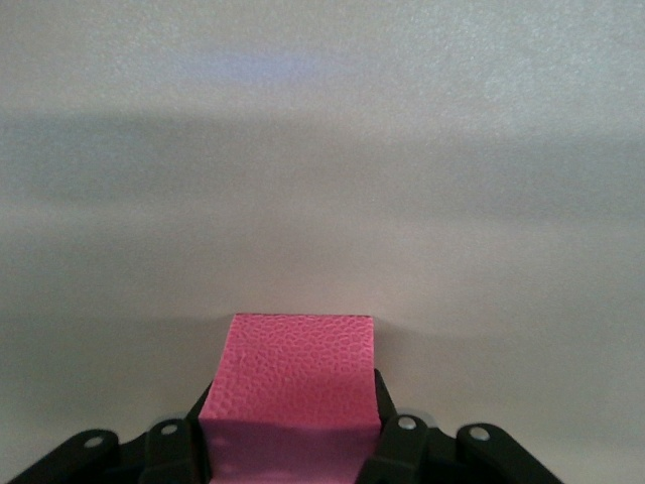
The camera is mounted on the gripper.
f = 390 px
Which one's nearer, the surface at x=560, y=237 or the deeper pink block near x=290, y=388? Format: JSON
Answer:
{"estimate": "deeper pink block near x=290, y=388"}
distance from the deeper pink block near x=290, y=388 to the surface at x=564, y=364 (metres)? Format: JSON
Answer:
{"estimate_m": 0.126}
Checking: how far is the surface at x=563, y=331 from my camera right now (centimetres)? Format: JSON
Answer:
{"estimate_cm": 16.5}
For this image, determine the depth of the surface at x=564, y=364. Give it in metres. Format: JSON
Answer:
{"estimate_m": 0.171}
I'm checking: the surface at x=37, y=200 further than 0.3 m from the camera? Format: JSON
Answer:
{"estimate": false}
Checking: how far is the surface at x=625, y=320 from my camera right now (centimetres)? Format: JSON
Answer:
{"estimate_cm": 16.3}
